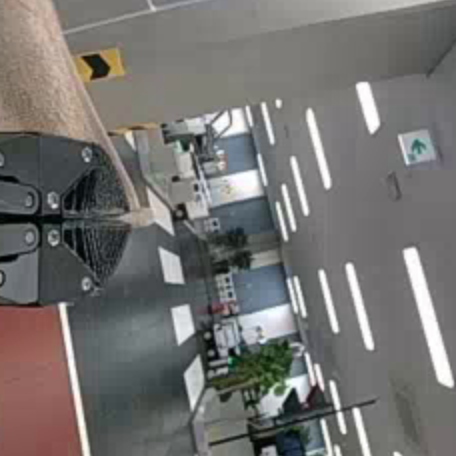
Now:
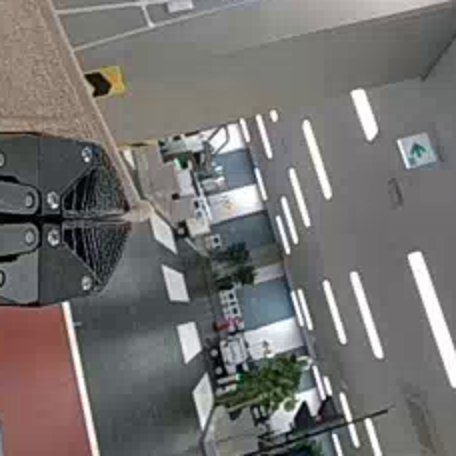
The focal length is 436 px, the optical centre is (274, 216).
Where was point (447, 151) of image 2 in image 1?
[446, 150]
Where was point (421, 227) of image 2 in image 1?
[419, 222]
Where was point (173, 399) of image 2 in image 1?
[164, 379]
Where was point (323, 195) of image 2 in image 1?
[322, 185]
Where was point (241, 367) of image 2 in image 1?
[233, 350]
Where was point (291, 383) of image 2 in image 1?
[282, 368]
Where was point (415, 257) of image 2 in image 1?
[409, 252]
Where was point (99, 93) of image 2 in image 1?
[97, 75]
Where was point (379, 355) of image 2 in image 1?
[369, 346]
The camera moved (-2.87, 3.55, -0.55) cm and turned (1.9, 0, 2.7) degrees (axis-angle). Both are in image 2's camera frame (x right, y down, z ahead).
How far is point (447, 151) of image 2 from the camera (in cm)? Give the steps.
Match in image 1: (446, 150)
Lens distortion: small
Corrected for the turn = (446, 150) rotated by (-1.9, 0, -2.7) degrees = (442, 157)
Parallax in y = 157 − 151 = 6 px, too small to triangulate
Estimated depth ≈ 301.6 cm
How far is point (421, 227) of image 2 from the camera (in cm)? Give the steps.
Match in image 1: (419, 222)
Lens distortion: small
Corrected for the turn = (419, 222) rotated by (-1.9, 0, -2.7) degrees = (420, 230)
Parallax in y = 230 − 227 = 3 px, too small to triangulate
Estimated depth ≈ 376.1 cm
